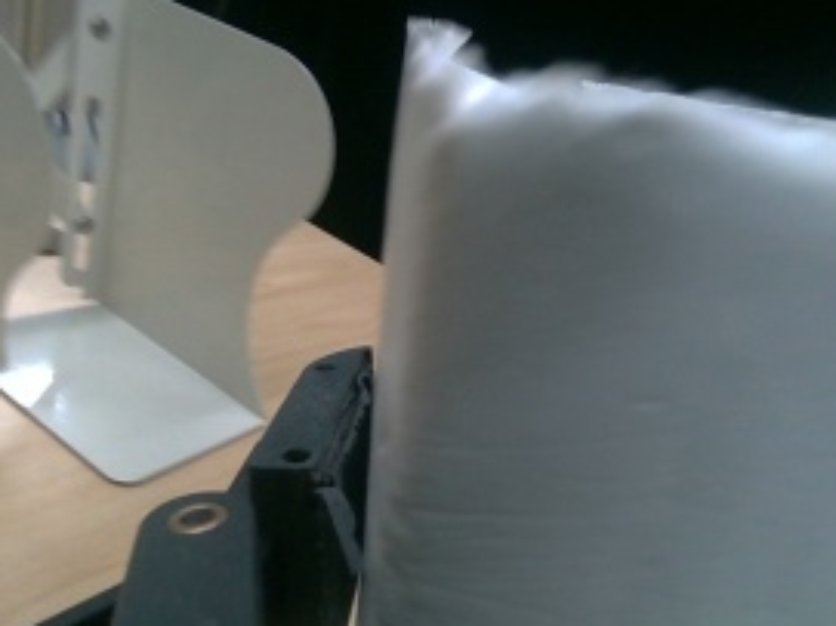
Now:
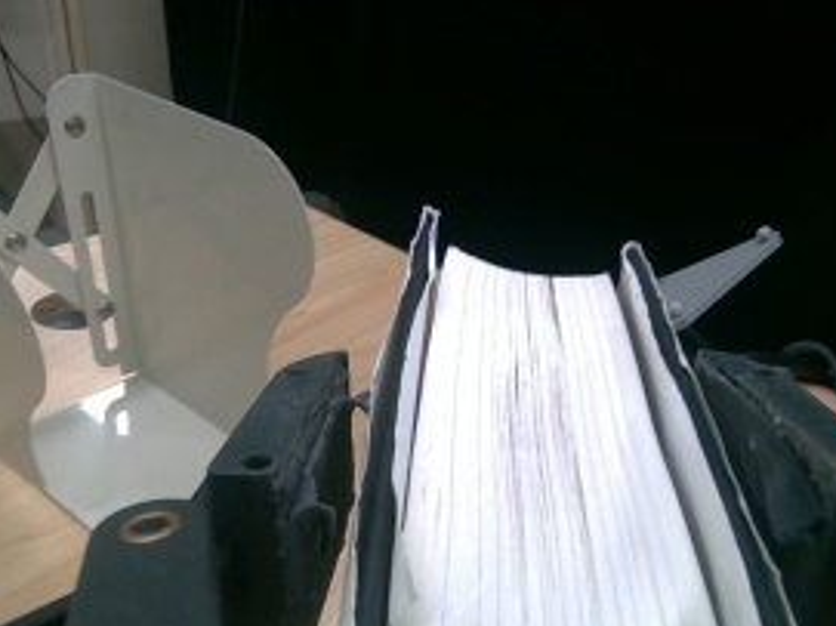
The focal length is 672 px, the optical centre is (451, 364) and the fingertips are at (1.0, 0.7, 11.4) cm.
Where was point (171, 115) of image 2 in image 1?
[203, 28]
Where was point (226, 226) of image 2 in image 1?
[239, 144]
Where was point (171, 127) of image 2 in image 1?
[199, 41]
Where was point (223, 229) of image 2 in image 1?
[234, 147]
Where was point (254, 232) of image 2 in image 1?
[268, 151]
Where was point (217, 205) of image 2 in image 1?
[234, 121]
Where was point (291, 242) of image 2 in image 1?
[303, 170]
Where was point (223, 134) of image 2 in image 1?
[257, 50]
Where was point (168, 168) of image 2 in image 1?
[187, 81]
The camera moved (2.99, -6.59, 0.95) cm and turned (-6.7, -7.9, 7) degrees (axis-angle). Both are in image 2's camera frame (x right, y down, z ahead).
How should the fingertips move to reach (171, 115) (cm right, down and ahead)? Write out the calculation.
Match in image 1: (203, 28)
Lens distortion: small
Without the rotation = (203, 28) rotated by (6.7, 7.9, -7) degrees = (247, -29)
Disparity in y = -29 - 115 = -144 px
Pixels from centre = -29 - 364 = -393 px
Depth = (focal length × move down - pixels from centre × move ahead) / disparity = (672 × (-6.59) - (-393) × 0.95) / (-144) = (-4428.48 - (-373.35)) / (-144) = -4055.13 / (-144) = 28.2 cm
Right of the camera = (x - centre x) × depth / focal length = (171 - 451) × 28.2 / 672 = -11.8 cm
Down from the camera = (y - centre y) × depth / focal length = (115 - 364) × 28.2 / 672 = -10.4 cm
Offset = (right, down, depth) - fingertips = (-11.8, -10.4, 28.2) - (1.0, 0.7, 11.4) = (-12.8, -11.1, 16.8) cm
Between the fingers? no
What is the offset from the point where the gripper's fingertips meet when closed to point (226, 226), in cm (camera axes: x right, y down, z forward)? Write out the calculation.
Match in image 1: (239, 144)
Lens distortion: small
Without the rotation = (239, 144) rotated by (6.7, 7.9, -7) degrees = (300, 86)
Disparity in y = 86 - 226 = -140 px
Pixels from centre = 86 - 364 = -278 px
Depth = (focal length × move down - pixels from centre × move ahead) / disparity = (672 × (-6.59) - (-278) × 0.95) / (-140) = (-4428.48 - (-264.1)) / (-140) = -4164.38 / (-140) = 29.7 cm
Right of the camera = (x - centre x) × depth / focal length = (226 - 451) × 29.7 / 672 = -9.9 cm
Down from the camera = (y - centre y) × depth / focal length = (226 - 364) × 29.7 / 672 = -6.1 cm
Offset = (right, down, depth) - fingertips = (-9.9, -6.1, 29.7) - (1.0, 0.7, 11.4) = (-10.9, -6.8, 18.3) cm
Between the fingers? no
